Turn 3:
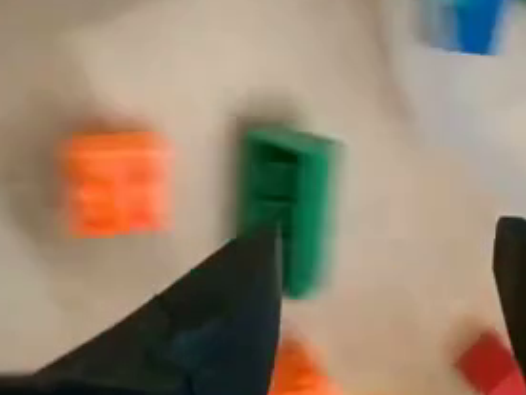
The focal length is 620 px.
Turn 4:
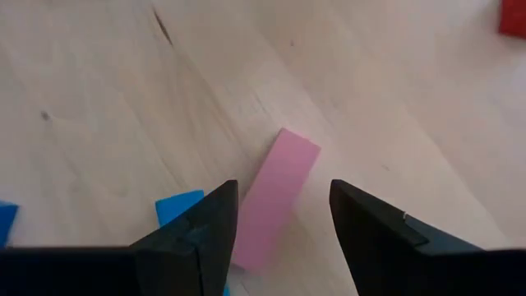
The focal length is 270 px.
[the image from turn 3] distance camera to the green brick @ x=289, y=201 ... 23.8 cm
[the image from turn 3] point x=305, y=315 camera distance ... 29.6 cm
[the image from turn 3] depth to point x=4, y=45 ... 20.9 cm
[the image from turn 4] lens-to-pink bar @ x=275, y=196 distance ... 14.5 cm
